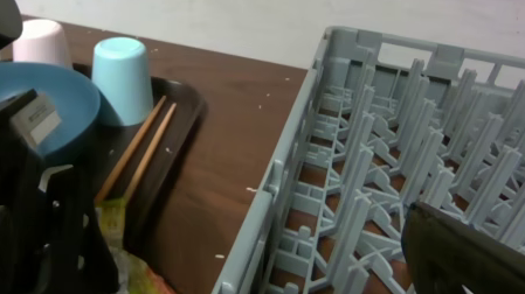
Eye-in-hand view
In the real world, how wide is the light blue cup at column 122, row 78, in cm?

6.0 cm

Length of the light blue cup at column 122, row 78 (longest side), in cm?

10.0 cm

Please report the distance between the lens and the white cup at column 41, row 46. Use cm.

44.2 cm

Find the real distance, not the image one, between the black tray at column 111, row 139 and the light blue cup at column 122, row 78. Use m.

0.067 m

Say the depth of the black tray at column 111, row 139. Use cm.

40.9 cm

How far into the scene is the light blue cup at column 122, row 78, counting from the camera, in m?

0.407 m

